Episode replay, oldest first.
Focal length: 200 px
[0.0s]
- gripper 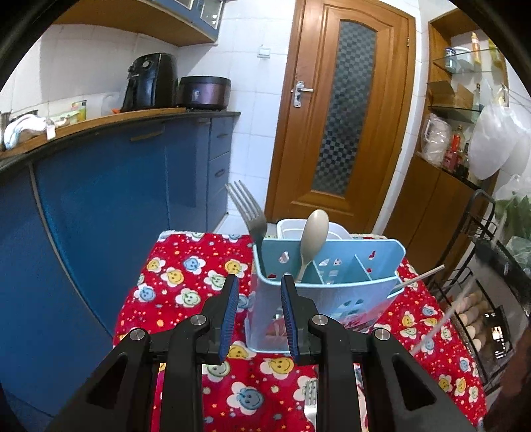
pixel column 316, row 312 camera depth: 3.4 inches.
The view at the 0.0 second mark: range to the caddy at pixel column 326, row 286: 6.2 inches.
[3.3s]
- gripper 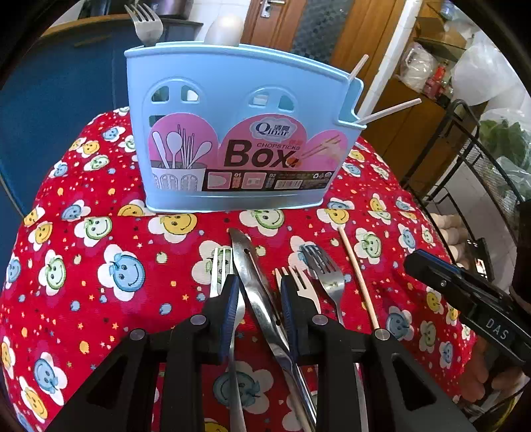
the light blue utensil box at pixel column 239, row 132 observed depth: 4.8 inches.
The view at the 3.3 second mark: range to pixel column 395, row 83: 30.2 inches.
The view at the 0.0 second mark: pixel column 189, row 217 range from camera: 37.2 inches.
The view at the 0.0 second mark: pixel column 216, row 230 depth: 56.6 inches.
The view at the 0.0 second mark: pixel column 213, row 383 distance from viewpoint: 6.8 inches.
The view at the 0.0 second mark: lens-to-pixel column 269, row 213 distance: 60.4 inches.
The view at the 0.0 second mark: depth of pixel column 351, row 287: 6.5 inches.
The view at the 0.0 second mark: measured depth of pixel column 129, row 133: 16.3 inches.
